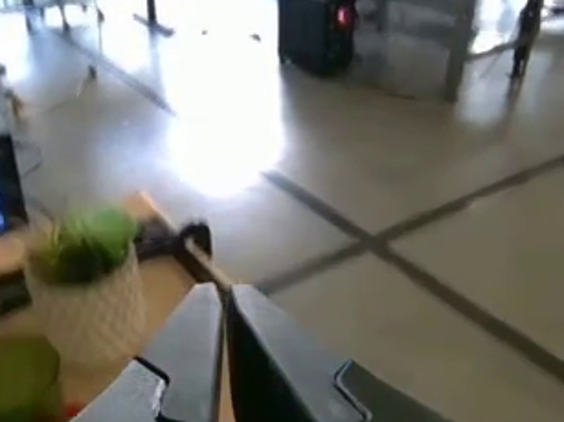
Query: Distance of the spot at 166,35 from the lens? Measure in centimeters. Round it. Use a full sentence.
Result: The camera is separated from the spot at 166,35 by 500 centimeters.
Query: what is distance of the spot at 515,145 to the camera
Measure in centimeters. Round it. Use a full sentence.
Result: In this image, the depth of the spot at 515,145 is roughly 324 centimeters.
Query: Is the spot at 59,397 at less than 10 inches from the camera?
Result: nope
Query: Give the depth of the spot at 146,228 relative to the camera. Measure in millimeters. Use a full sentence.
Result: Seen from the camera, the spot at 146,228 lies at a depth of 943 millimeters.
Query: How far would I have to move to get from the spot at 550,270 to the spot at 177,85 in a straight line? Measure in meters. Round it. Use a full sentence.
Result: The straight-line distance between the spot at 550,270 and the spot at 177,85 is 2.59 meters.
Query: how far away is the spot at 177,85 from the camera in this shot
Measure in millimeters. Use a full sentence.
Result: The spot at 177,85 is at a depth of 4031 millimeters.
